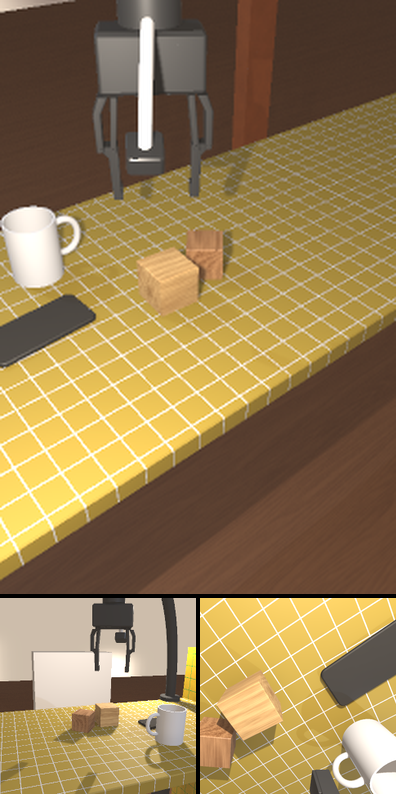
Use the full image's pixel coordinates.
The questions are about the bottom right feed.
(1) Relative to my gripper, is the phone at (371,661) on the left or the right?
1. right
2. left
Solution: 1.
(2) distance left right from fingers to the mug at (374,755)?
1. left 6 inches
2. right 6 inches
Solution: 2.
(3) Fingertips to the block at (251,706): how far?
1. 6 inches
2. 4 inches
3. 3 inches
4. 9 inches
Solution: 2.
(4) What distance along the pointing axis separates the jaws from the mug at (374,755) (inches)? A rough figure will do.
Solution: 4 inches
